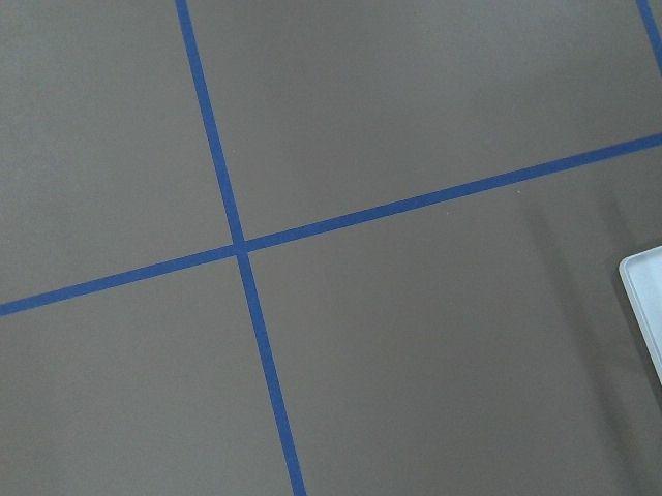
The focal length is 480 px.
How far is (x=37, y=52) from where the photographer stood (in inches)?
17.01

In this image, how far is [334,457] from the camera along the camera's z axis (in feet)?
1.299

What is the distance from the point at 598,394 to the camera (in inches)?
15.64

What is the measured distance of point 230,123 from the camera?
16.67 inches

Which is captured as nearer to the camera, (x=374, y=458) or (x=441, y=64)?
(x=374, y=458)

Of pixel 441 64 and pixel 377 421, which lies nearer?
pixel 377 421

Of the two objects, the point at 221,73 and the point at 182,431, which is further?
the point at 221,73

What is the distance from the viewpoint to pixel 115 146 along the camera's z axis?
1.388 ft

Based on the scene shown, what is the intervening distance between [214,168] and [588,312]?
13.42 inches

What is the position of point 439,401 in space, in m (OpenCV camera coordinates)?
(0.089, 0.125, 0.399)

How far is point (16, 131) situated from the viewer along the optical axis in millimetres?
426

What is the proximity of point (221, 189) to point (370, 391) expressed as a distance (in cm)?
21.4

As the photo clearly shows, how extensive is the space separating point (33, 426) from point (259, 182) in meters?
0.279

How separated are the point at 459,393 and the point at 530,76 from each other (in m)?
0.281

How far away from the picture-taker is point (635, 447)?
15.47 inches

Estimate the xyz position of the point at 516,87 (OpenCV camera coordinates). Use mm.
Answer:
(163, -144, 422)

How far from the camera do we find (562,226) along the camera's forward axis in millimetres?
411

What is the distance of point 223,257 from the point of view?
0.413 metres

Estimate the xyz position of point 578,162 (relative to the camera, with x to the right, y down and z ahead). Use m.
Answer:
(0.214, -0.076, 0.415)

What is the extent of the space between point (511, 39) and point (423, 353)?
0.942ft

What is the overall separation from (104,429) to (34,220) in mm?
190
